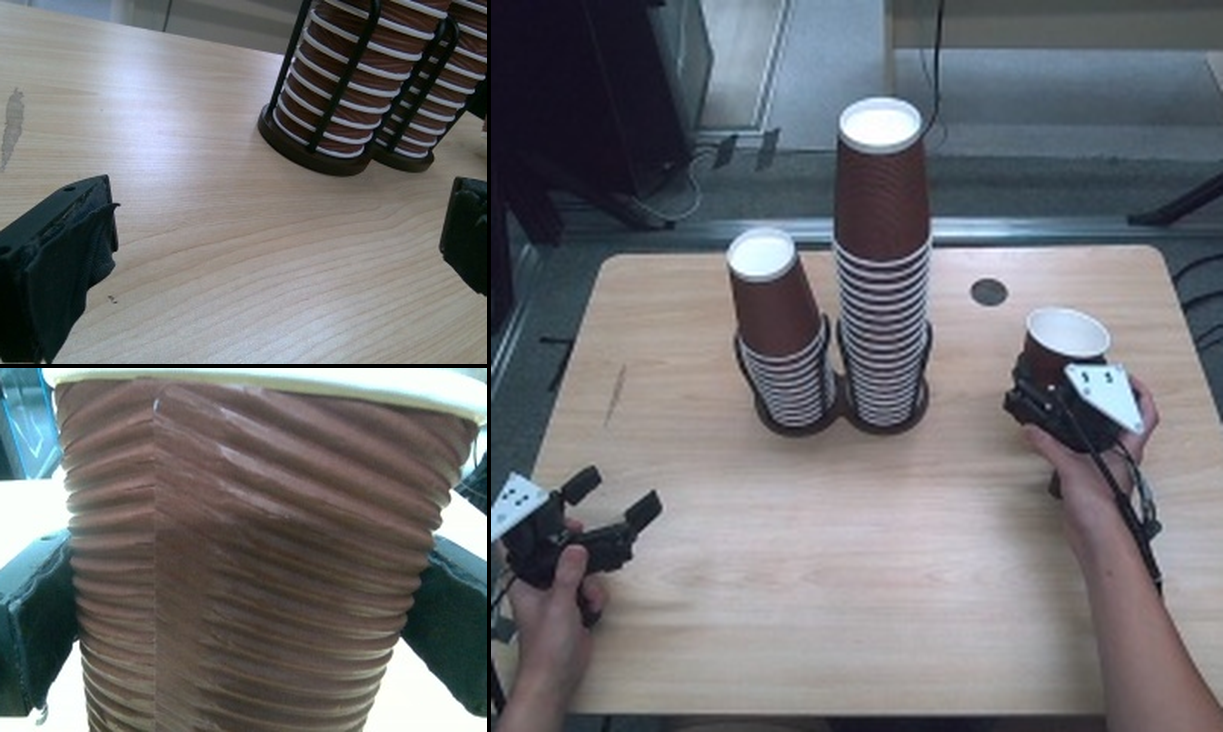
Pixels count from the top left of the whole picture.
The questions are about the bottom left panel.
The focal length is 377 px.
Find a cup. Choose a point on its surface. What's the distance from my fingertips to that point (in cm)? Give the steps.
Where the fingertips would meet: at (234, 546), depth ≈ 11.2 cm
Cup: at (254, 569), depth ≈ 6.0 cm
Ahead = object depth - fingertip depth = 6.0 - 11.2 = -5.2 cm
Right of the fingertips ≈ -0.1 cm
Down from the fingertips ≈ 0.1 cm
Total distance = √(ahead² + right² + down²) = √((-5.2)² + (-0.1)² + 0.1²) = 5.2 cm
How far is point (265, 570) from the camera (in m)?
0.06
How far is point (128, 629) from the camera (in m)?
0.07
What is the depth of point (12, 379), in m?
1.51
